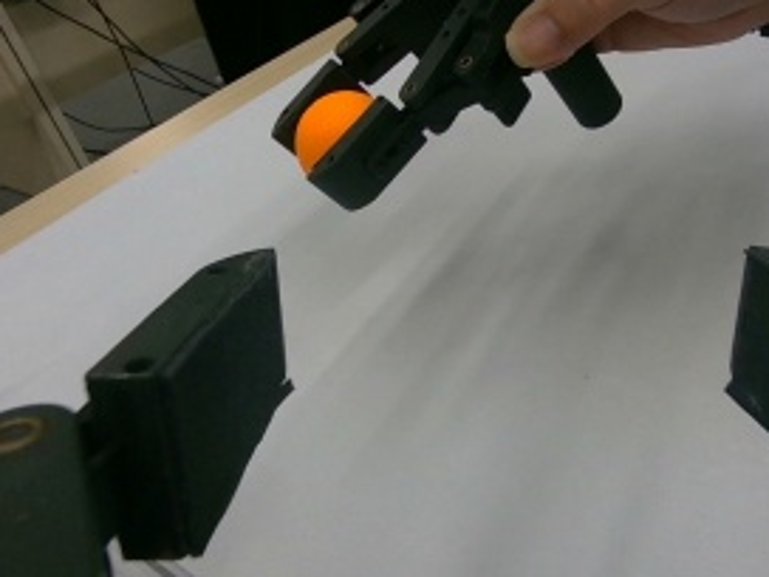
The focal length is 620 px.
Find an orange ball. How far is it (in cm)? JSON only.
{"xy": [335, 111], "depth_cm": 22.9}
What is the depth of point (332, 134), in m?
0.226
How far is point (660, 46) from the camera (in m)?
0.266
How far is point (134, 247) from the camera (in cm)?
36.6
